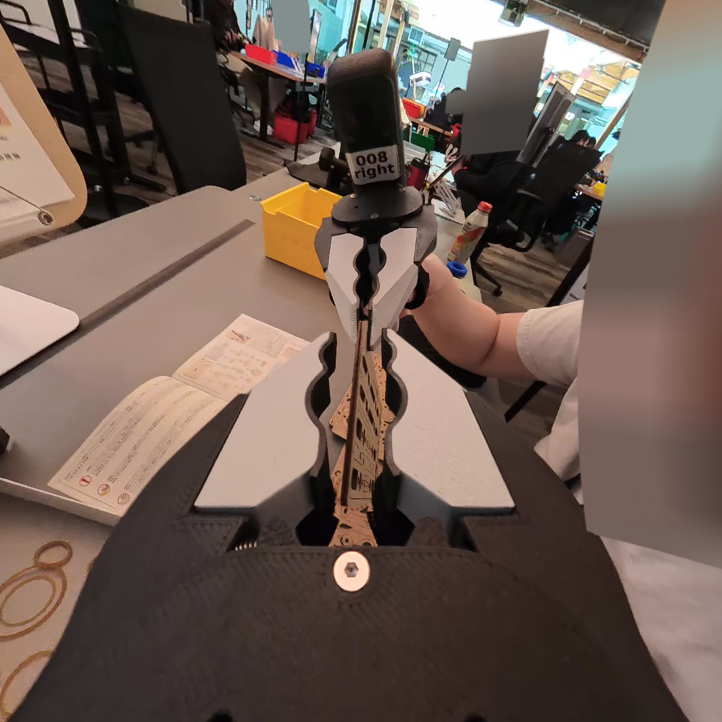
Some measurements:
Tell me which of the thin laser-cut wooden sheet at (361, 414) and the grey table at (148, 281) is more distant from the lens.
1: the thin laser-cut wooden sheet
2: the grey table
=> 2
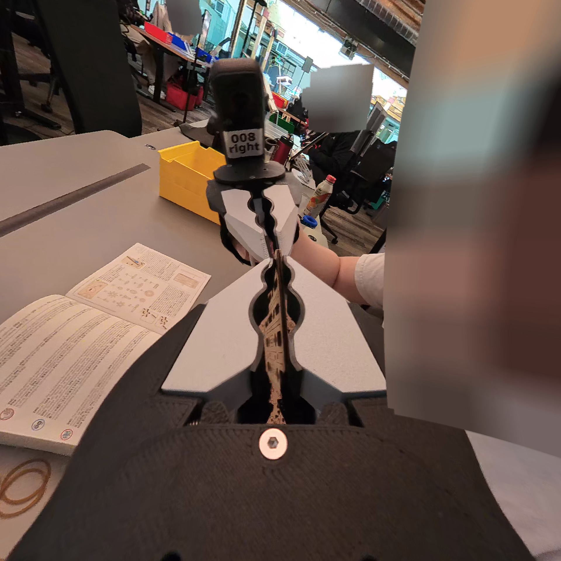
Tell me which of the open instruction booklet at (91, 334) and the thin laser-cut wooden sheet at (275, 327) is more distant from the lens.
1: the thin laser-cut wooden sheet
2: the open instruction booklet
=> 2
